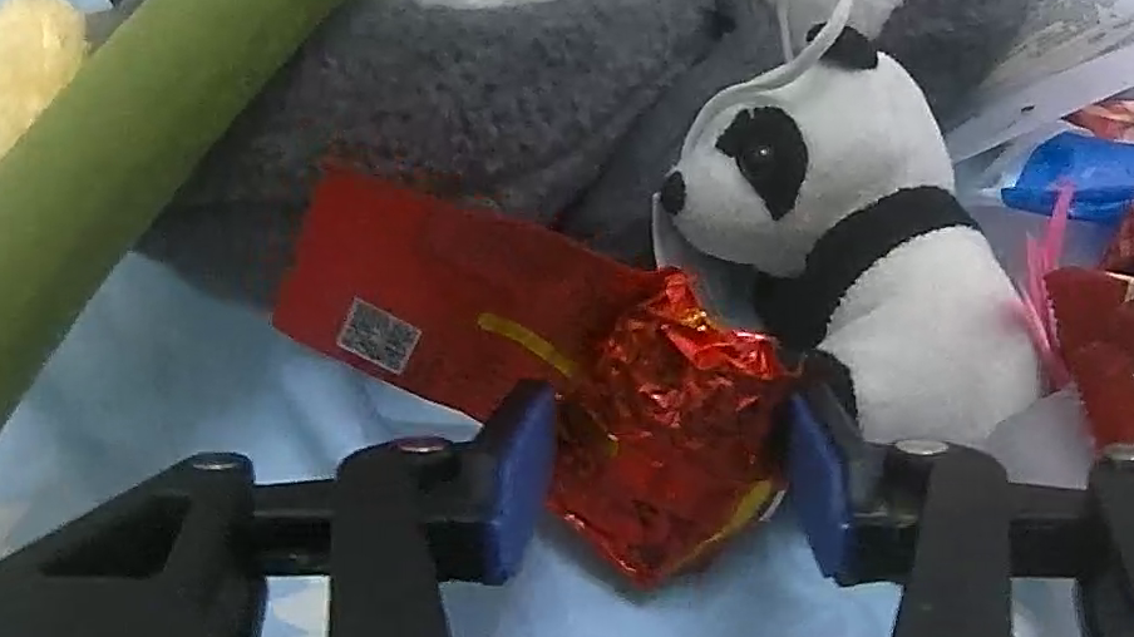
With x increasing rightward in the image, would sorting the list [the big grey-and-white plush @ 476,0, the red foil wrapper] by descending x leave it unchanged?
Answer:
no
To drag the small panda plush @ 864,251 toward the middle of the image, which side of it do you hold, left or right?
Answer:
left
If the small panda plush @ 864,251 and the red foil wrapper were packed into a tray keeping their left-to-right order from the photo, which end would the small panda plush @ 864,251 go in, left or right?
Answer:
right
